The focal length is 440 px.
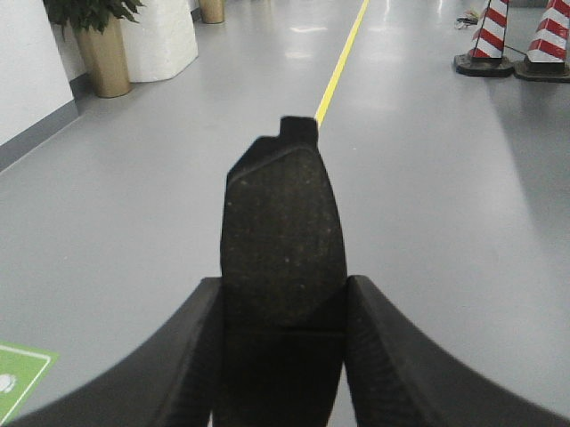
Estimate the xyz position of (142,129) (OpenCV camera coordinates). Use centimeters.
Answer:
(-83.7, -42.1, 261.0)

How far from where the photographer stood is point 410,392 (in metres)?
0.073

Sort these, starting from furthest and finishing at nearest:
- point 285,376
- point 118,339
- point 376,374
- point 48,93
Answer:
point 48,93, point 118,339, point 285,376, point 376,374

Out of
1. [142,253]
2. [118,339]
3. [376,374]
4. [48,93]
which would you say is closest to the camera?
[376,374]

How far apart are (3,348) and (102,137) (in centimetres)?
146.4

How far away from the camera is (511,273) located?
153.3 centimetres

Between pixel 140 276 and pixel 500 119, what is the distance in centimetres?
213.0

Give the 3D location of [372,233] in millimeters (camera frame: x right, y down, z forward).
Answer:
(348, 132, 1731)

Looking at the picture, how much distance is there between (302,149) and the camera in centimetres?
12.1

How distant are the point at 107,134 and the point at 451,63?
2514 millimetres

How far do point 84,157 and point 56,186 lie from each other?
286mm

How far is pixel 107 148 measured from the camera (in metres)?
2.429

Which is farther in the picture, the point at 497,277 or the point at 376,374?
the point at 497,277

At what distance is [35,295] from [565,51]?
3358mm

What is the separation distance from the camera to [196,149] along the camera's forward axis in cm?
237.4

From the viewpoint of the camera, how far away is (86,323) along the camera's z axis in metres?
1.414

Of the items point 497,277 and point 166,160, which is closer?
point 497,277

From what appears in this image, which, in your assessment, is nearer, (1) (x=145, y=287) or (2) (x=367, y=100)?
(1) (x=145, y=287)

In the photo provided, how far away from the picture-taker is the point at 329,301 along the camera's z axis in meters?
0.118

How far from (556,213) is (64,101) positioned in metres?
2.645

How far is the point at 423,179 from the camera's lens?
2.042m

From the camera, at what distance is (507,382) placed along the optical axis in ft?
3.914

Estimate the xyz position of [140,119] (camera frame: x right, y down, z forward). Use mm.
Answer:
(-893, -502, 2733)
